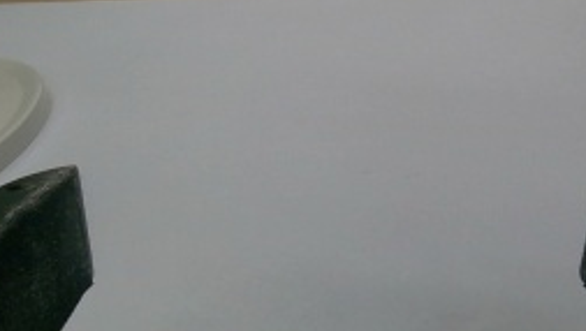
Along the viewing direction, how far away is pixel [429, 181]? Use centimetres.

20.2

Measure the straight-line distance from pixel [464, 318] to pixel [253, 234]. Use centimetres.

8.1

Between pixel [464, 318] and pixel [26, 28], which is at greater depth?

pixel [26, 28]

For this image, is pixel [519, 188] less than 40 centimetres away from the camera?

Yes

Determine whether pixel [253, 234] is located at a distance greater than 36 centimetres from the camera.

No

